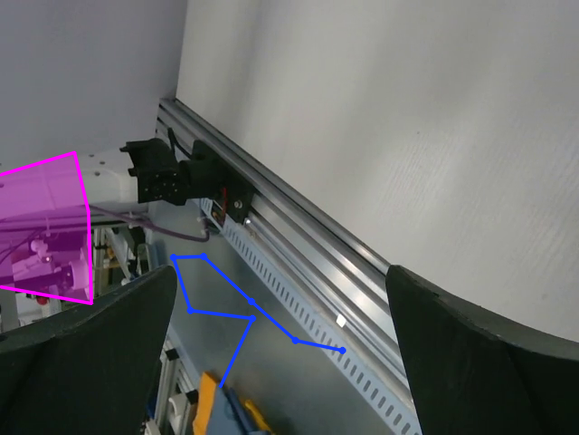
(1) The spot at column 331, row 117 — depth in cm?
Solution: 39.8 centimeters
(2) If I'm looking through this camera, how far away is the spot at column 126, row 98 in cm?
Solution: 74.2 centimeters
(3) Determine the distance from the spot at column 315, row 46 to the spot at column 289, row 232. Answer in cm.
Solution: 22.9 centimeters
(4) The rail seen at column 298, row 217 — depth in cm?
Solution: 46.0 centimeters
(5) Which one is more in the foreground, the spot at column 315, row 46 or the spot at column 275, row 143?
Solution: the spot at column 315, row 46
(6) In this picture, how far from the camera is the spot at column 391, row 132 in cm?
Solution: 34.0 centimeters
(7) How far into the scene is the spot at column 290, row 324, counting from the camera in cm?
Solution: 49.2 centimeters
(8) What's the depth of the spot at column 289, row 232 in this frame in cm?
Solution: 47.9 centimeters
